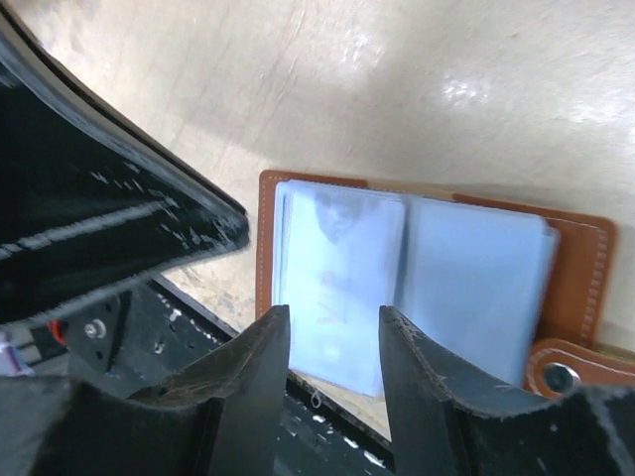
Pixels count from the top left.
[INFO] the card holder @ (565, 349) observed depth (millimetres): 126
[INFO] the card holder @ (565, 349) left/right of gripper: right
